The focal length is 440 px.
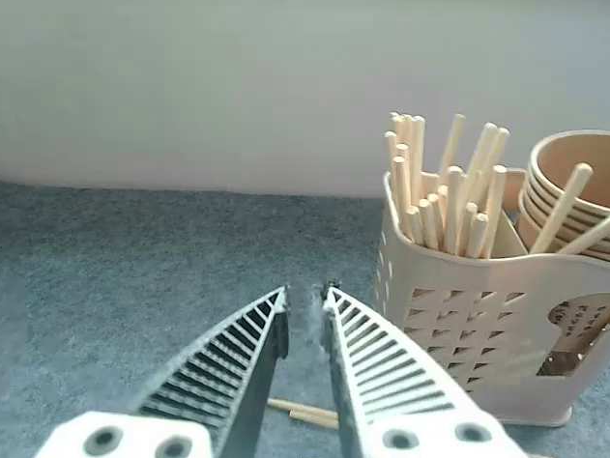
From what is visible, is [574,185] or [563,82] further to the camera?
[563,82]

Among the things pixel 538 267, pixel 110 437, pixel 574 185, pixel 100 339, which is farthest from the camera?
pixel 100 339

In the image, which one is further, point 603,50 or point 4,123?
point 4,123

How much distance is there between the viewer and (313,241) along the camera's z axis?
0.453 meters

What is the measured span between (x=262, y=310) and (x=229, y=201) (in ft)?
1.274

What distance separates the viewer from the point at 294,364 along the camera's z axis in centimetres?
33.6

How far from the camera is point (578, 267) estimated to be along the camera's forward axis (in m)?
0.204

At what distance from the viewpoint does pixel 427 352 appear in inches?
10.00

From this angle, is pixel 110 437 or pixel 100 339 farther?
pixel 100 339

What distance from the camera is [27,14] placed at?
407 mm

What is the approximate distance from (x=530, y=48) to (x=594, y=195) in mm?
219

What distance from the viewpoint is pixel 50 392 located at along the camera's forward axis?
31.6cm

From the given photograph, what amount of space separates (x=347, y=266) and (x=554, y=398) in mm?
199

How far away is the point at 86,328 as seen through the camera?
36.4 centimetres

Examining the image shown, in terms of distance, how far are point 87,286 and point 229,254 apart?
13.2cm

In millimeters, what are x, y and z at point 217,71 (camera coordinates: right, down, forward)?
(-86, -157, 434)

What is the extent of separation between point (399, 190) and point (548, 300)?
0.319ft

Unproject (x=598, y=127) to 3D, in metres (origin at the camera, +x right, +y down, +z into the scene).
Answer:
(0.301, -0.105, 0.449)

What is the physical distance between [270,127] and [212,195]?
0.112m

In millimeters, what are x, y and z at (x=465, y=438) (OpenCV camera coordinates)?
(28, 36, 76)

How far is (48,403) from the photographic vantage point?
12.19 inches

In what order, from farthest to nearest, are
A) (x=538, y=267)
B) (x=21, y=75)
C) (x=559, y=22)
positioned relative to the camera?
(x=21, y=75), (x=559, y=22), (x=538, y=267)

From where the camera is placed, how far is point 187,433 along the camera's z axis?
7.3cm
